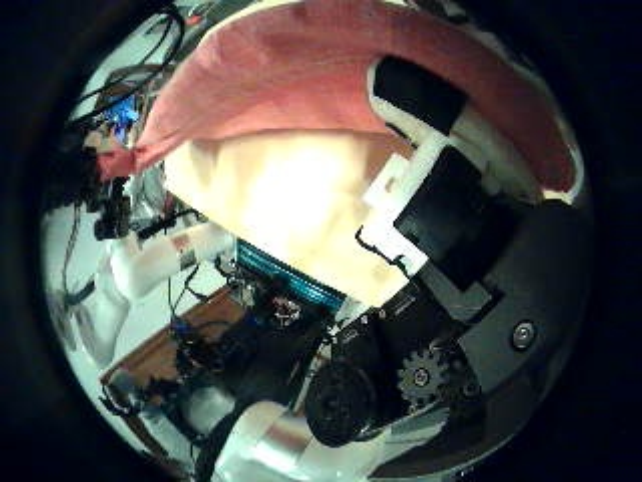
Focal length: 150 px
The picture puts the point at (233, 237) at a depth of 15.3 inches.
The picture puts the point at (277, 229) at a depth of 10.7 inches.
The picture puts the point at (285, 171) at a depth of 9.0 inches.
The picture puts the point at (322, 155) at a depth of 7.8 inches.
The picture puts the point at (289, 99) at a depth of 7.1 inches.
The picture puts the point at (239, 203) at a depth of 11.5 inches.
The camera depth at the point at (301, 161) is 8.4 inches.
